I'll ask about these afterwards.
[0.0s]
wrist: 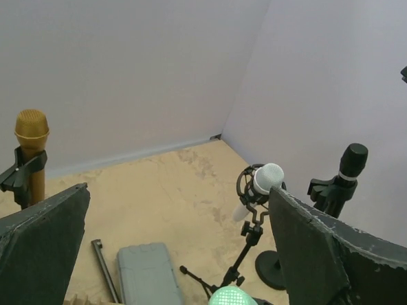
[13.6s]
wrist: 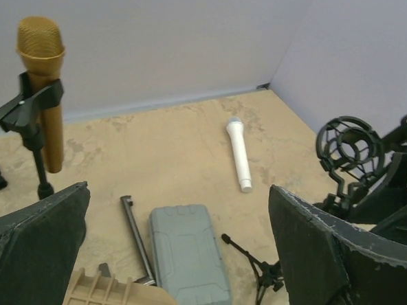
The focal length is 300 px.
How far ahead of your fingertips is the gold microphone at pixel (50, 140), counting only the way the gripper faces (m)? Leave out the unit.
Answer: 0.189
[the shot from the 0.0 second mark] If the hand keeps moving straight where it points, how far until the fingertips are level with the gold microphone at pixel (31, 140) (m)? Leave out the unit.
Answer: 0.222
